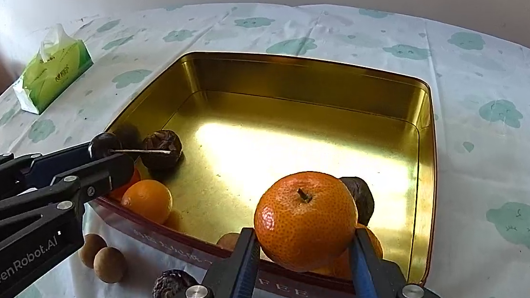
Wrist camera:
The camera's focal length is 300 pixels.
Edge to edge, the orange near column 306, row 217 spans 1.5in.
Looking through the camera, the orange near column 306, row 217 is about 4.1in away.
